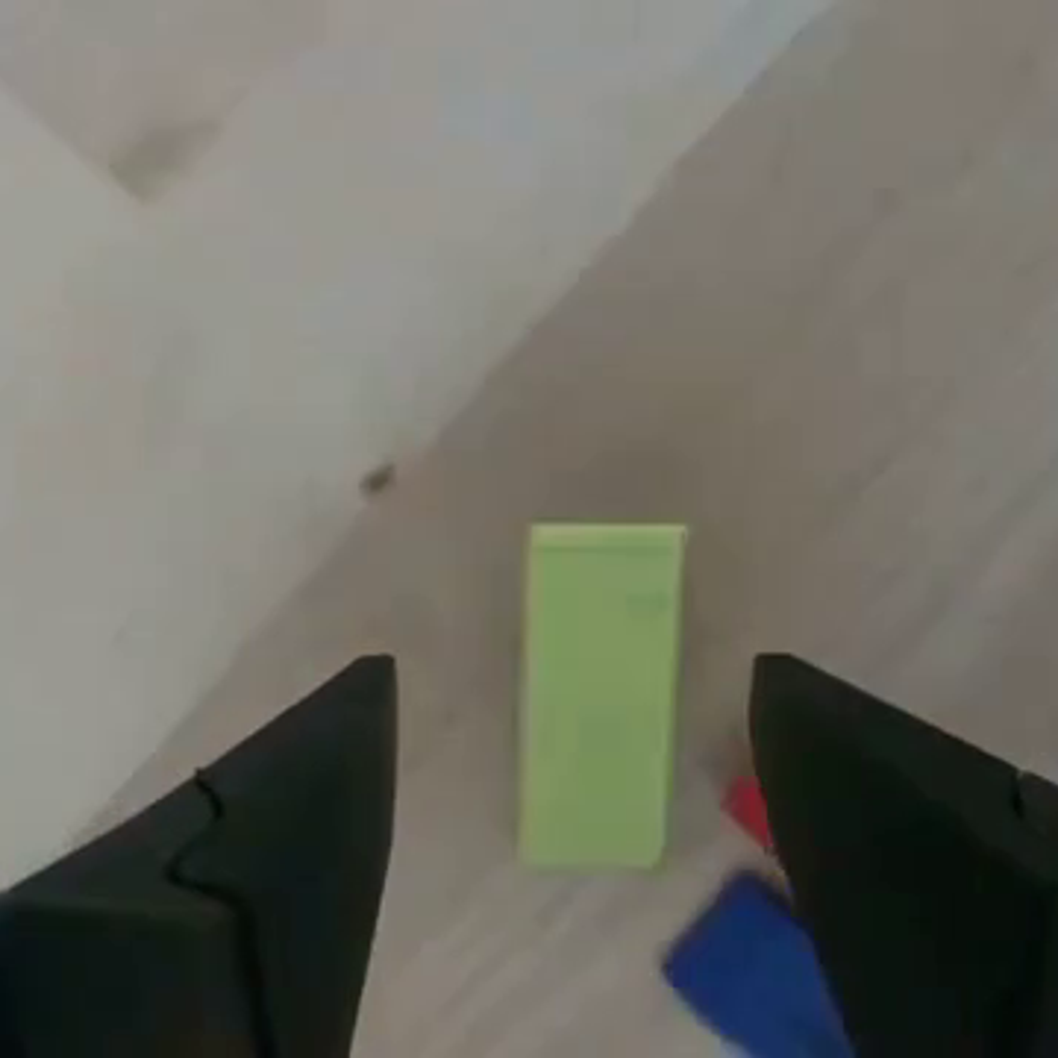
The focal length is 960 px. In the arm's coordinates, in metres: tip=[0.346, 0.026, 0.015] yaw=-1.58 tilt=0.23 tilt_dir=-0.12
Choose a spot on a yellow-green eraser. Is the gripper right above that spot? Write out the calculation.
Yellow-green eraser: at (606, 697)
Spot straight below the gripper: (562, 660)
Error right in the picture ≈ 0.006 m
Error up in the picture ≈ -0.006 m
Picture right, in the arm's axes = (cos(yaw), sin(yaw)) = (cos(-1.58), sin(-1.58)) = (-0.009, -1.000)
Picture up, in the arm's axes = (-sin(yaw), cos(yaw)) = (1.000, -0.009)
Move = error right × picture right + error up × picture up = 0.006 × (-0.009, -1.000) + (-0.006) × (1.000, -0.009) = (-0.006, -0.006) m
Target = tip + move = (0.346, 0.026) + (-0.006, -0.006) = (0.340, 0.020) m
Length of the move = √((-0.006)² + (-0.006)²) = 0.008 m
Lined up (within 0.02 m)? 0.008 < 0.02, so yes
